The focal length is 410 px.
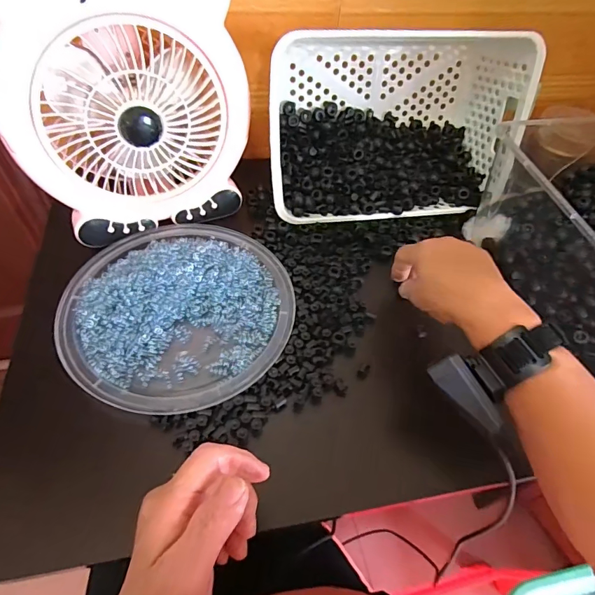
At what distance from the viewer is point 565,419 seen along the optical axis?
1.010ft

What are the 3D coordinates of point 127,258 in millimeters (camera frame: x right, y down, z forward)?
(-191, -43, 463)

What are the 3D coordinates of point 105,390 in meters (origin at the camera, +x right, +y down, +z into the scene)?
(-0.177, 0.086, 0.380)

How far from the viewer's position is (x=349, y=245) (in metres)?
0.515

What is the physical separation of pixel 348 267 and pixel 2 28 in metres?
0.388

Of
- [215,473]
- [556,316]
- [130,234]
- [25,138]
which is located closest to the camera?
[215,473]

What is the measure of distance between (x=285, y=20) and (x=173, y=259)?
318 millimetres

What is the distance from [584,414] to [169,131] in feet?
1.484

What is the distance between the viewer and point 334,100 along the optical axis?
0.558 m

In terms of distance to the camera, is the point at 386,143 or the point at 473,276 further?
the point at 386,143

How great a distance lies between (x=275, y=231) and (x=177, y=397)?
0.777 ft

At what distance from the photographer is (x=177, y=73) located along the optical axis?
0.412m

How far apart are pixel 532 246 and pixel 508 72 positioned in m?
0.225

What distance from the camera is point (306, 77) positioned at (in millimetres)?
535

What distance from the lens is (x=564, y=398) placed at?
0.312 meters

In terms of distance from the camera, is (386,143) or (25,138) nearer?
(25,138)

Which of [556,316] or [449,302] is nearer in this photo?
[449,302]

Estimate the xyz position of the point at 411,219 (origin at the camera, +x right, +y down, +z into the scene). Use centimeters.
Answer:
(15.1, -10.4, 54.9)

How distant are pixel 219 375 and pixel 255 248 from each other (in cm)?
16.5

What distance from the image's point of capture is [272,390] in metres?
0.392

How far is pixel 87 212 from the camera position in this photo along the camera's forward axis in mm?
481

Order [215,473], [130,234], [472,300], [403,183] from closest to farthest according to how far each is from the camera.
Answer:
[215,473], [472,300], [130,234], [403,183]

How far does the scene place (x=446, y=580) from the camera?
35.13 inches
